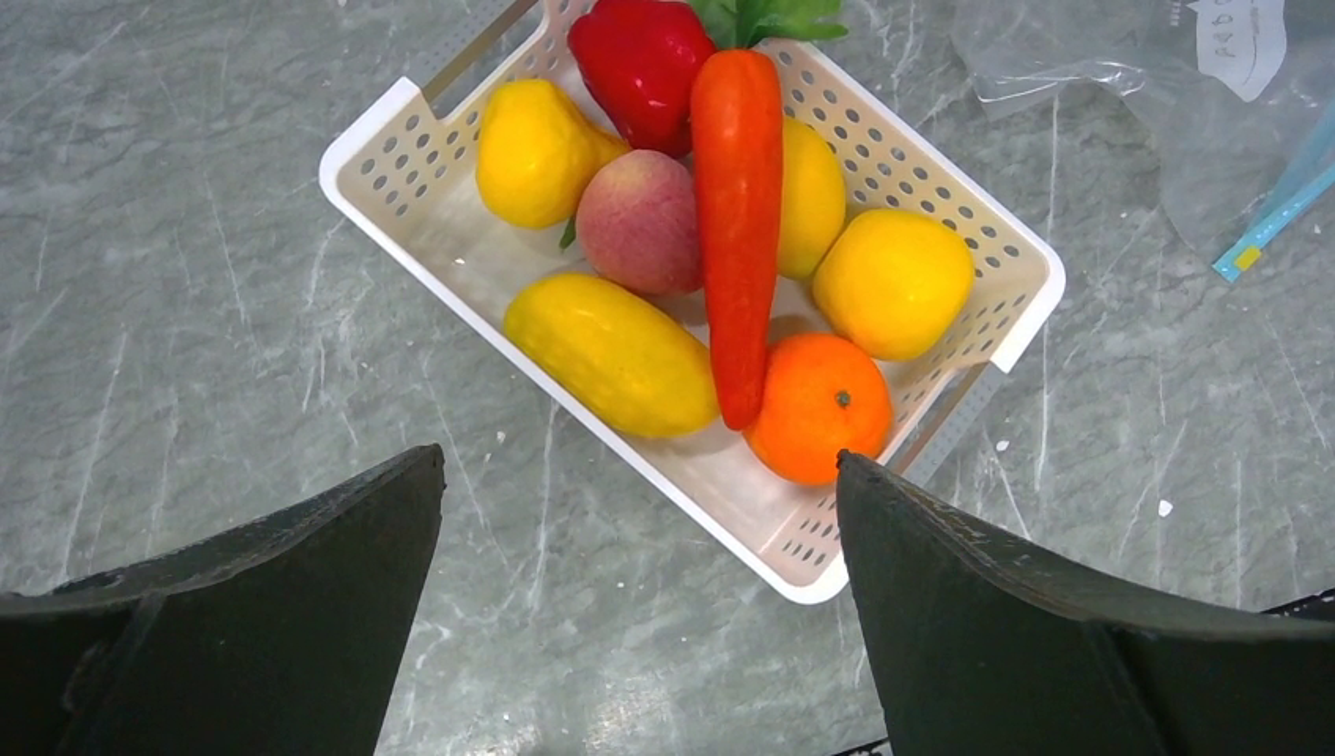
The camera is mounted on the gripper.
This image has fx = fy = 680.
Carrying the red pepper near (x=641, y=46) to the white slotted basket near (x=395, y=166) means a horizontal move to the left in the frame.
The photo shows the white slotted basket near (x=395, y=166), relative to the orange near (x=827, y=410), on the left.
The answer for where the red pepper is vertically in the image relative to the orange near (x=827, y=410) is up.
Vertical direction in the photo, the red pepper to the white slotted basket near (x=395, y=166): down.
